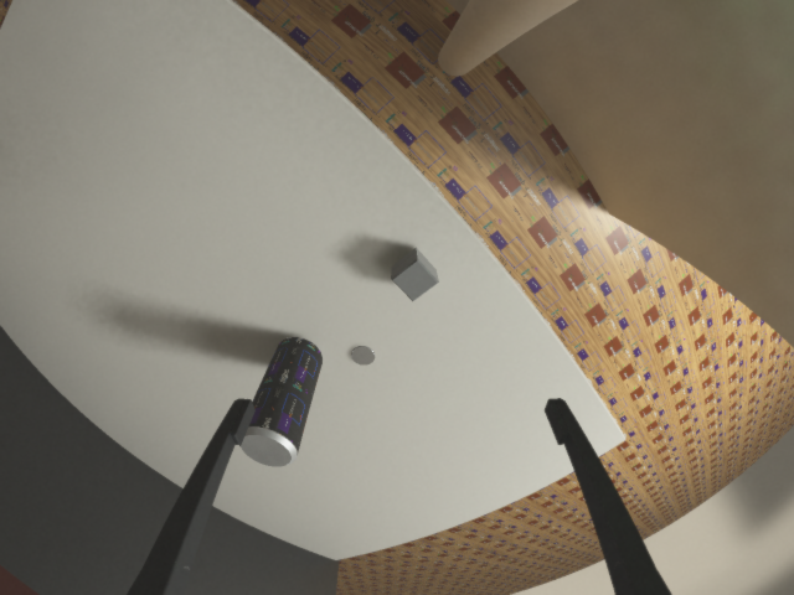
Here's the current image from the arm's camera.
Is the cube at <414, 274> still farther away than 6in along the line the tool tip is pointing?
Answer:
yes
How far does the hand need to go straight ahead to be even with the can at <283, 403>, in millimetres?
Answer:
128mm
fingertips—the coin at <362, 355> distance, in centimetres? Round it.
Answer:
27cm
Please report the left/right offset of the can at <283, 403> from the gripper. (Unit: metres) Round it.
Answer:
left by 0.10m
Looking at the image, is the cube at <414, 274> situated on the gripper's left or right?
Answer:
right
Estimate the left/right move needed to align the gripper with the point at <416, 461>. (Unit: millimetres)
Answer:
right by 26mm
